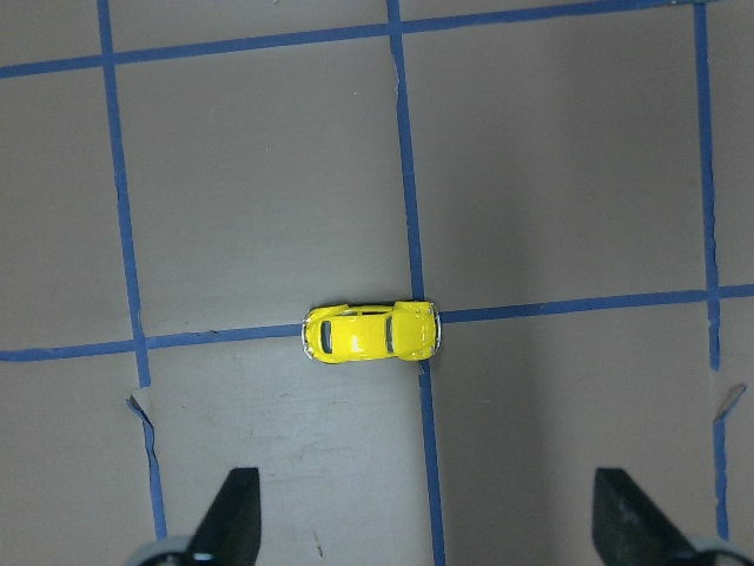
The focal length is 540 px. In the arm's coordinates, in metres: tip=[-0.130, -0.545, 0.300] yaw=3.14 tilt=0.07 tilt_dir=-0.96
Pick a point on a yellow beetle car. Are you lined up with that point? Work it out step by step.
Yellow beetle car: at (342, 333)
Spot straight below the gripper: (410, 342)
Offset right in the image ≈ -0.053 m
Offset up in the image ≈ 0.008 m
Image right, in the arm's axes = (cos(yaw), sin(yaw)) = (cos(3.14), sin(3.14)) = (-1.000, 0.002)
Image up, in the arm's axes = (-sin(yaw), cos(yaw)) = (-0.002, -1.000)
Move = offset right × image right + offset up × image up = -0.053 × (-1.000, 0.002) + 0.008 × (-0.002, -1.000) = (0.053, -0.008) m
Target = tip + move = (-0.130, -0.545) + (0.053, -0.008) = (-0.077, -0.553) m
Length of the move = √(0.053² + (-0.008)²) = 0.054 m
Lined up (within 0.02 m)? 0.054 ≥ 0.02, so no
